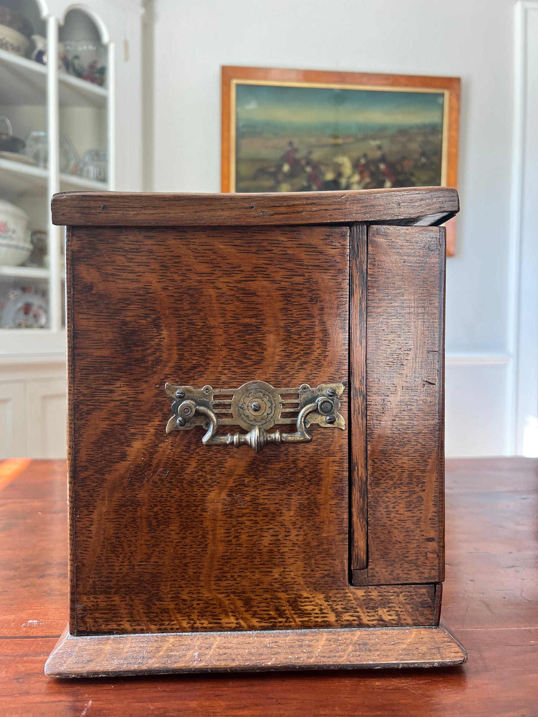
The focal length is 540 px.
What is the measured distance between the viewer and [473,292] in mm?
2840

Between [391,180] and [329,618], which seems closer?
[329,618]

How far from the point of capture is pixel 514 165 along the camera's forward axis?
2.84 m

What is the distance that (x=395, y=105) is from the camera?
2.69 m

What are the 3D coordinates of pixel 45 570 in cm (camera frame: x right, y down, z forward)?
(-26, 25, 62)

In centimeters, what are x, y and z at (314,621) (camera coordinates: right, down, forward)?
(4, 22, 45)

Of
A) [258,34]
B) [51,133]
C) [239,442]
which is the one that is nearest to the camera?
[239,442]

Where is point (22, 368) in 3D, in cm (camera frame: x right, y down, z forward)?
(-92, 4, 202)

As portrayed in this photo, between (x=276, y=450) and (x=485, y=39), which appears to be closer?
(x=276, y=450)

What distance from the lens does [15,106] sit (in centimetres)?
205

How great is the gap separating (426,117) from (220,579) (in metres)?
2.79

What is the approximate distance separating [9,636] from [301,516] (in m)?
0.27

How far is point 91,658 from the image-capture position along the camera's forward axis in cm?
41

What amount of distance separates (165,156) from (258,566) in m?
2.49

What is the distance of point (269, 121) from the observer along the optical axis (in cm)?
261

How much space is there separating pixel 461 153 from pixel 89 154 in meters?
1.84

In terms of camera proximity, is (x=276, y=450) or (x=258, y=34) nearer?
(x=276, y=450)

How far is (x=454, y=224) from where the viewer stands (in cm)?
278

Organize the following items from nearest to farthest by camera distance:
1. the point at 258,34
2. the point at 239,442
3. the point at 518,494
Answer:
1. the point at 239,442
2. the point at 518,494
3. the point at 258,34

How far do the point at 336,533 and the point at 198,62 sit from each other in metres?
2.67

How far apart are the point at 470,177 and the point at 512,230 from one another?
1.19 ft

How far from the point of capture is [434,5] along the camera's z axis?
8.85 feet

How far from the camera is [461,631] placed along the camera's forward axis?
1.55 ft
